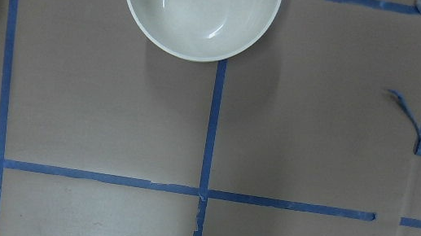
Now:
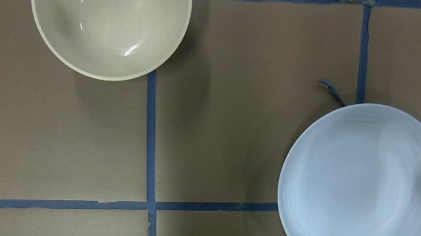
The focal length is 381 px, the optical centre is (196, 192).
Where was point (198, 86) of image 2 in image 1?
[268, 79]
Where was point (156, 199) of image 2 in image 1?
[209, 187]
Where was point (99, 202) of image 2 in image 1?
[152, 182]
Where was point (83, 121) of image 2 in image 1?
[148, 99]
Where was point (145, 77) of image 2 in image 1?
[216, 63]
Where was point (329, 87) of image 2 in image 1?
[398, 97]
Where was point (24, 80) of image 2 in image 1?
[97, 50]
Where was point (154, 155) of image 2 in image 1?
[213, 142]
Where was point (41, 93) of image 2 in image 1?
[111, 66]
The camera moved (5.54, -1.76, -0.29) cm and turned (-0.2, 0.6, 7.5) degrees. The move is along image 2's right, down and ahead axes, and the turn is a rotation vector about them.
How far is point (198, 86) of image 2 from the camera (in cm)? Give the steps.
Same point in image 1: (268, 79)
Lens distortion: small
Corrected for the turn = (268, 79) rotated by (0.2, -0.6, -7.5) degrees = (249, 70)
Parallax in x = 249 - 198 = 51 px
Pixels from centre = 249 - 196 = 53 px
Depth = (focal length * move right - pixels from centre * move ahead) / parallax = (381 * 5.54 - 53 * (-0.29)) / 51 = (2110.74 - (-15.37)) / 51 = 2126.11 / 51 = 41.7 cm
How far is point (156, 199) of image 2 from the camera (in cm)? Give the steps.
Same point in image 1: (209, 187)
Lens distortion: small
Corrected for the turn = (209, 187) rotated by (0.2, -0.6, -7.5) degrees = (204, 184)
Parallax in x = 204 - 156 = 48 px
Pixels from centre = 204 - 196 = 8 px
Depth = (focal length * move right - pixels from centre * move ahead) / parallax = (381 * 5.54 - 8 * (-0.29)) / 48 = (2110.74 - (-2.32)) / 48 = 2113.06 / 48 = 44.0 cm
